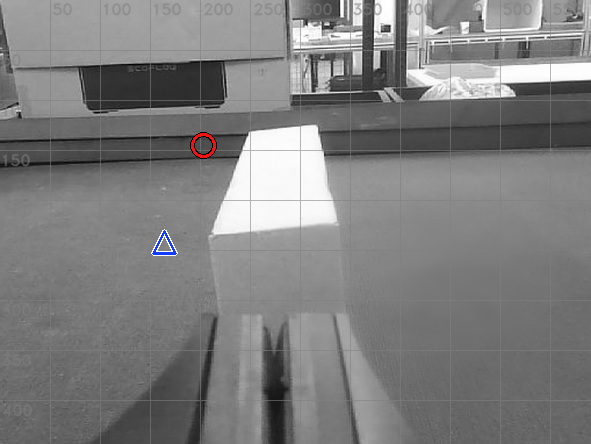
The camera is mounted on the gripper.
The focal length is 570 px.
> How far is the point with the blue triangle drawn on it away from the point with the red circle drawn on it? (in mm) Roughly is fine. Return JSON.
{"estimate_mm": 376}
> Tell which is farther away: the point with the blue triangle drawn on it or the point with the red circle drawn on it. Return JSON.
{"estimate": "point with the red circle drawn on it"}
